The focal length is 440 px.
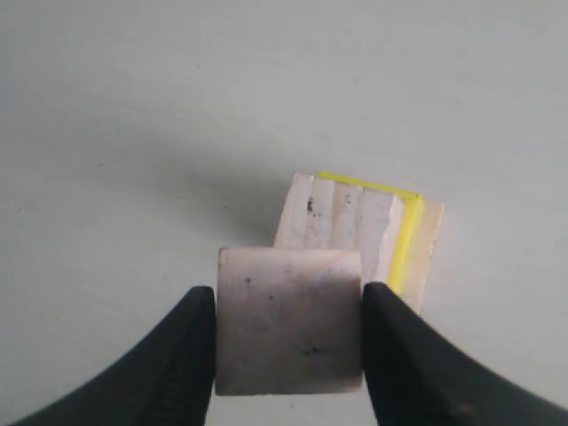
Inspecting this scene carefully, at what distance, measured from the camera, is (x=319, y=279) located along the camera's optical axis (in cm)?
11.4

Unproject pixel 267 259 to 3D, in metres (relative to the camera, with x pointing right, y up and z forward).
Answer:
(-0.004, -0.017, 0.114)

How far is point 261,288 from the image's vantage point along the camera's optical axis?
11.2cm

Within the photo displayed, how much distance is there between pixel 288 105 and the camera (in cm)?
42.3

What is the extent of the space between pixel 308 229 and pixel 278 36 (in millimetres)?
292

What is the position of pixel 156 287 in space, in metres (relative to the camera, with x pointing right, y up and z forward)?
(-0.129, -0.093, 0.449)

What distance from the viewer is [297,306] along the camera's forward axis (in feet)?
0.333

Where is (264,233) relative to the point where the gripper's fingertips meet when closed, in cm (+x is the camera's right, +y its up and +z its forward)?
(-1.8, -0.2, 29.5)

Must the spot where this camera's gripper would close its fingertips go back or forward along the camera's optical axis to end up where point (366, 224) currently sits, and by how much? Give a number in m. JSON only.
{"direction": "forward", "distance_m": 0.074}

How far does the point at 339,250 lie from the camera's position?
0.116 m

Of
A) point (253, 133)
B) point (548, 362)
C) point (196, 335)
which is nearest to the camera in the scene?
point (196, 335)

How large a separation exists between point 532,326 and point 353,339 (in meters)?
0.286

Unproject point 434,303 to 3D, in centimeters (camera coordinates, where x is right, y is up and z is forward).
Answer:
(12.3, -8.7, 35.8)

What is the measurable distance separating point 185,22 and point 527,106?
1.134 ft

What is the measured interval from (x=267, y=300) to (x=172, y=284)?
35.6cm

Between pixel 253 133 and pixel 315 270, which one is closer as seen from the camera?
pixel 315 270

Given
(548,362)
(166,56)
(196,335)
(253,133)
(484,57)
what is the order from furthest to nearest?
(166,56), (253,133), (484,57), (548,362), (196,335)

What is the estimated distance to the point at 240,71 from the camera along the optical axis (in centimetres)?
44.7

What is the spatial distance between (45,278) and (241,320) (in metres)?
0.471

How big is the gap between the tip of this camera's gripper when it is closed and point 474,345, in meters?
0.281

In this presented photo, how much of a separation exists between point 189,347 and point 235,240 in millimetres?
335

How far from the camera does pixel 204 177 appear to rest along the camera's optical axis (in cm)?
44.6

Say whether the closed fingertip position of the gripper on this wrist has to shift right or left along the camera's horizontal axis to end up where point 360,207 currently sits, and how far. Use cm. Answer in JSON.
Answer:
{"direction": "right", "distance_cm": 3.3}

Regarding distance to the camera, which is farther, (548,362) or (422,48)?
(422,48)

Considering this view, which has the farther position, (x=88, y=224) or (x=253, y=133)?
(x=88, y=224)

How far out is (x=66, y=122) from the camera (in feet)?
1.697

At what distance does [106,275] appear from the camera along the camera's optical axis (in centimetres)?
47.2
